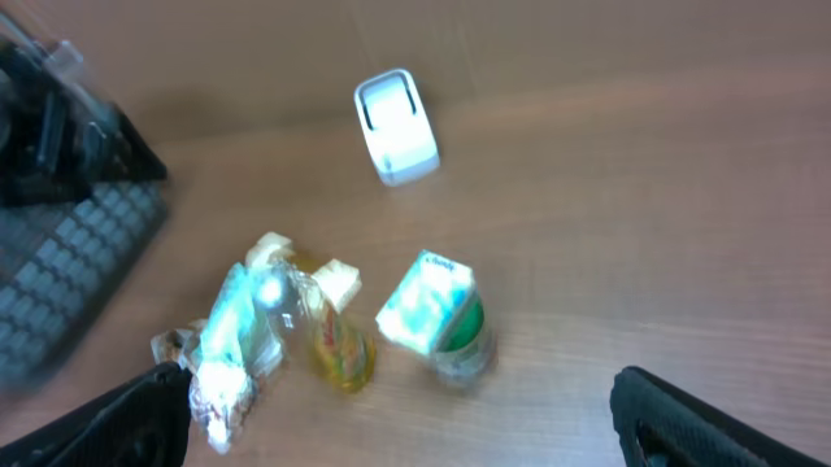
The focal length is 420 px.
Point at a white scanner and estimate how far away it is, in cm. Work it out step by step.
Location: (387, 101)
Edge pixels: (377, 77), (414, 179)
Size in the image = sqrt((414 - 377)^2 + (179 - 77)^2) = 109 px
Physical size: about 15.5 cm
Depth = focal length * physical size / size in the image = 420 * 15.5 / 109 = 59.7 cm
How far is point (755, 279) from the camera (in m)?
0.361
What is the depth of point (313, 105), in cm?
76.8
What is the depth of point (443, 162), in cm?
58.9
